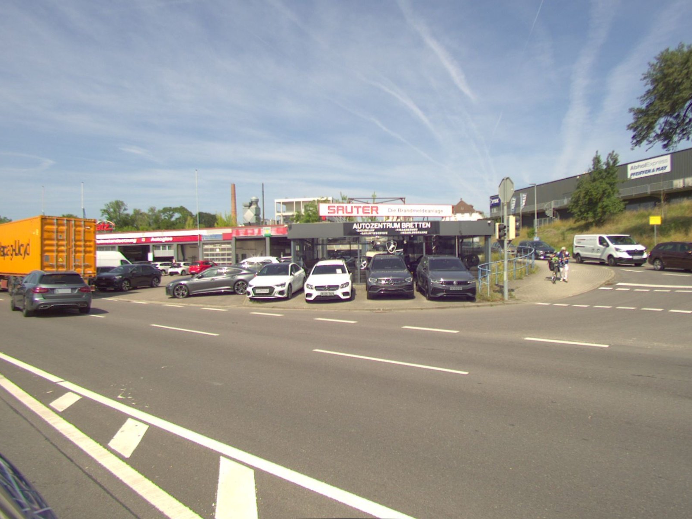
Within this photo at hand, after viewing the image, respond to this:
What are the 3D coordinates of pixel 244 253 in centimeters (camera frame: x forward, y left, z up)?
(5643, 1328, 72)

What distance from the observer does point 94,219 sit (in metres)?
21.5

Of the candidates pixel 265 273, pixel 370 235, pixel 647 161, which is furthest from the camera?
pixel 647 161

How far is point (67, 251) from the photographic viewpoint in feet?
67.5

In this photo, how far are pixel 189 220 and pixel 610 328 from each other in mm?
77102

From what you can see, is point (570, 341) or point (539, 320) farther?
point (539, 320)

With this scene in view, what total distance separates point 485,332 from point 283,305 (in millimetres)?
8937

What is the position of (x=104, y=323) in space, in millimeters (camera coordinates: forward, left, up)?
(12406, 6910, -1781)

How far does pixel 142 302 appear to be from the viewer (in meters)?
21.0

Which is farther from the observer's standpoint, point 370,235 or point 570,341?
point 370,235

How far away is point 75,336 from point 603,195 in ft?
177

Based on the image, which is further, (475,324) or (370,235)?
(370,235)

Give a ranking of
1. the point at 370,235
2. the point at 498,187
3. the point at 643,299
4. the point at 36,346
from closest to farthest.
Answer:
the point at 36,346 < the point at 643,299 < the point at 498,187 < the point at 370,235

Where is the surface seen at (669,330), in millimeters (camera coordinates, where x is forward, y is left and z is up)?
(9682, -7299, -1545)

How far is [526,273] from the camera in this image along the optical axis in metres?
22.6

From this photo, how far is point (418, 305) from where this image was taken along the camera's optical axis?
15.9m

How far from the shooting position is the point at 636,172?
57.0 m

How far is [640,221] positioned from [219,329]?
48156 millimetres

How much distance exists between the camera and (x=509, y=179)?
1608cm

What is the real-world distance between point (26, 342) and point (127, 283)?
19495mm

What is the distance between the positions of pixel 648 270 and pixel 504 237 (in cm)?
1285

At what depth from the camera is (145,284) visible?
28.5 metres

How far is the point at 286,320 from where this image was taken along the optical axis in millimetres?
12981
